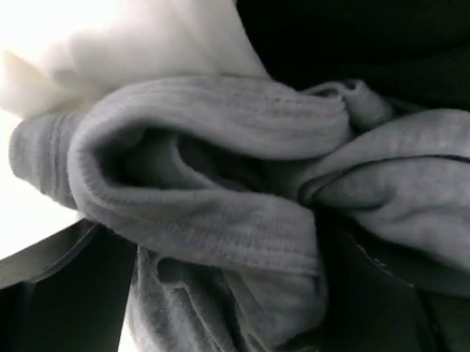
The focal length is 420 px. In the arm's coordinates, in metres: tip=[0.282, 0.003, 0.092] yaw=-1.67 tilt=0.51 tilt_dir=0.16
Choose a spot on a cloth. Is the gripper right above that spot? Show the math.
Cloth: at (209, 171)
Where the gripper would land: (217, 199)
Offset right in the image ~ 0.003 m
Offset up in the image ~ 0.025 m
Image right, in the arm's axes = (cos(yaw), sin(yaw)) = (cos(-1.67), sin(-1.67)) = (-0.099, -0.995)
Image up, in the arm's axes = (-sin(yaw), cos(yaw)) = (0.995, -0.099)
Move = offset right * image right + offset up * image up = 0.003 * (-0.099, -0.995) + 0.025 * (0.995, -0.099) = (0.025, -0.005) m
Goal = tip + move = (0.282, 0.003) + (0.025, -0.005) = (0.307, -0.002) m
Length of the move = sqrt(0.025**2 + (-0.005)**2) = 0.025 m
Lined up (within 0.02 m)? 0.025 >= 0.02, so no
